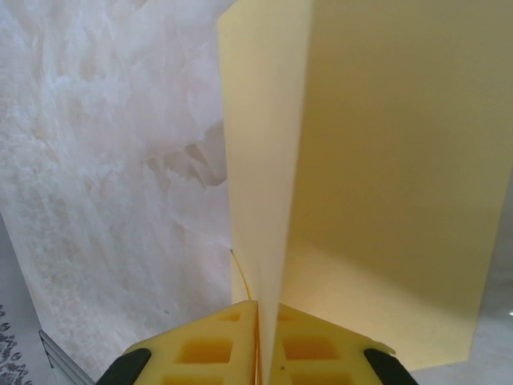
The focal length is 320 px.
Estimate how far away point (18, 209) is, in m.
0.391
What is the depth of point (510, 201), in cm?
7.4
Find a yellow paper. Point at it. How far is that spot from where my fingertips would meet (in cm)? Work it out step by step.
Where the fingertips would meet: at (258, 315), depth ≈ 9.3 cm
Yellow paper: at (401, 116), depth ≈ 8.2 cm
Ahead = object depth − fingertip depth = 8.2 − 9.3 = -1.1 cm
Right of the fingertips ≈ 3.7 cm
Down from the fingertips ≈ -5.6 cm
Straight-line distance = √(ahead² + right² + down²) = √((-1.1)² + 3.7² + (-5.6)²) = 6.8 cm
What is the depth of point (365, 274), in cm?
10.0
